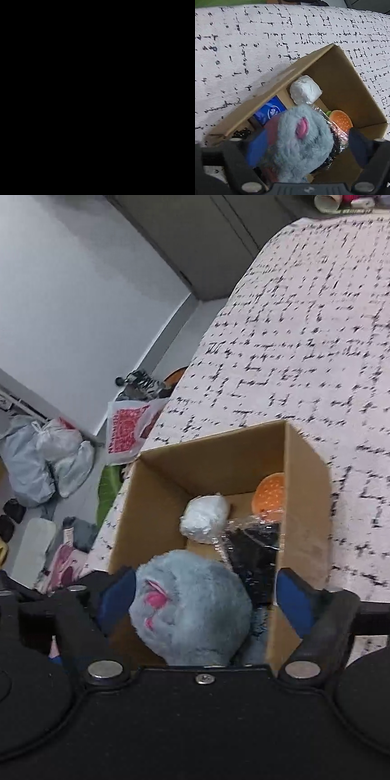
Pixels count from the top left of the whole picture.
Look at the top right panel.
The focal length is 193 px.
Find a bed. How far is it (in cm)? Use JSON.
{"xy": [207, 57], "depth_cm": 22.8}
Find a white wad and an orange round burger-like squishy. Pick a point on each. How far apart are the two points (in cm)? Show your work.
White wad: at (305, 90), depth ≈ 27.9 cm
Orange round burger-like squishy: at (340, 119), depth ≈ 30.3 cm
Difference across the image ≈ 7.4 cm
Depth difference = 30.3 - 27.9 = 2.4 cm
Straight-line distance = √(difference across the image² + depth difference²) = √(7.4² + 2.4²) = 7.8 cm
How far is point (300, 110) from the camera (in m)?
0.200
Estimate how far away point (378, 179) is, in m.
0.064
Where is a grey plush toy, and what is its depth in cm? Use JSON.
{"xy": [302, 140], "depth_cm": 19.8}
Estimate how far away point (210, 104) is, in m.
0.219
